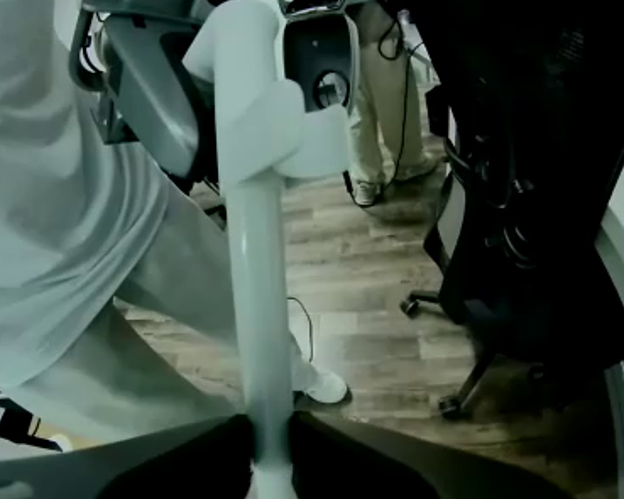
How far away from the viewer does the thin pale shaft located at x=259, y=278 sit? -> 0.085 m
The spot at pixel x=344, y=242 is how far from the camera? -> 1.251 m
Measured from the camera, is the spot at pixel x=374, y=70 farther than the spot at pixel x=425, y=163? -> no
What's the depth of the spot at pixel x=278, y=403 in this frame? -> 0.087 m
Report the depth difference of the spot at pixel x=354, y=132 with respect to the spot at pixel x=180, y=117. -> 1.111 m
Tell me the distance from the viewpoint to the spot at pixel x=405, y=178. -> 1.413 m
